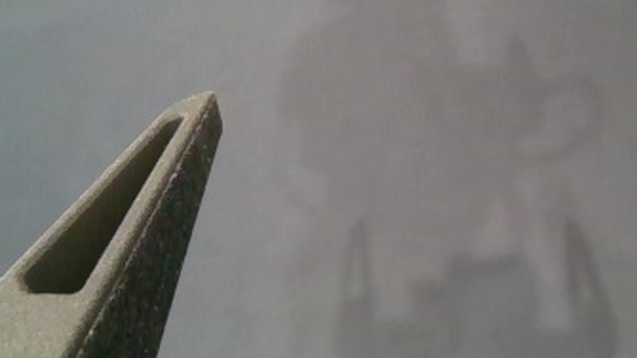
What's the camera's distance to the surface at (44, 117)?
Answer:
Approximately 35.6 cm.
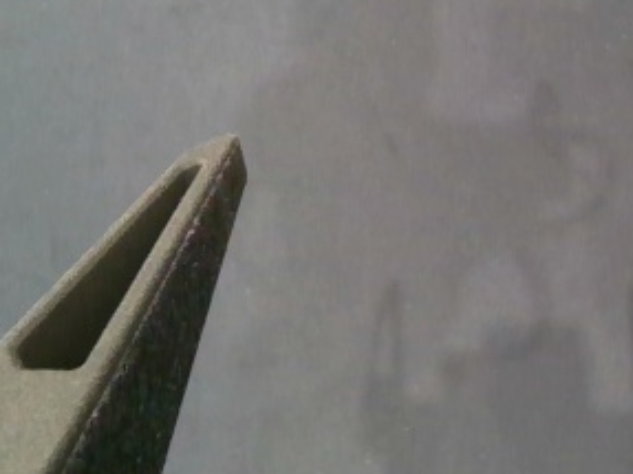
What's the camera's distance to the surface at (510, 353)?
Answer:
Approximately 29.2 cm.
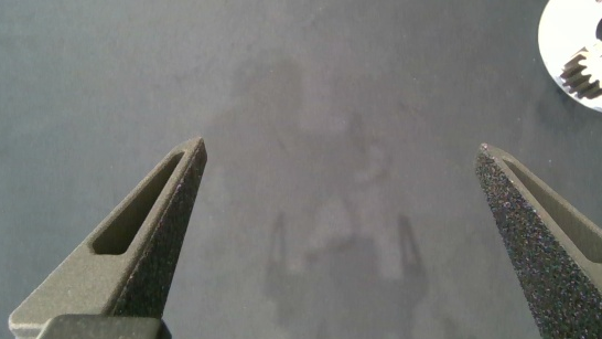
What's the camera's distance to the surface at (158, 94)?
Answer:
Approximately 33.3 cm.
